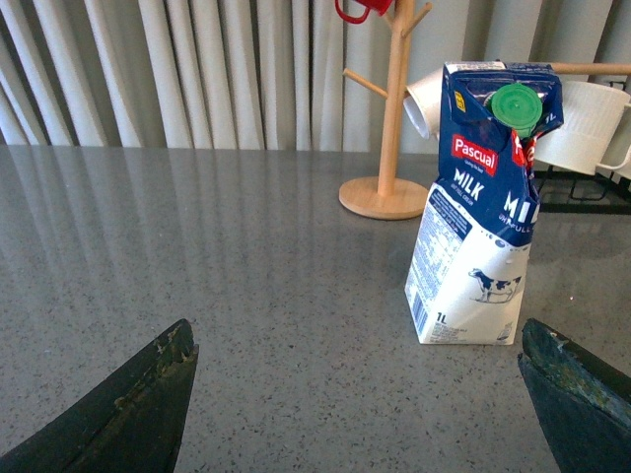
The green cap measures 2.9 centimeters across.
Of the small white cup at (x=575, y=147) and the green cap, the one nearer the lens is the green cap.
The camera is separated from the wooden mug tree at (x=386, y=197) by 53.7 centimeters.
The estimated distance from the wooden mug tree at (x=386, y=197) to the small white cup at (x=575, y=147) is 23.3 centimeters.
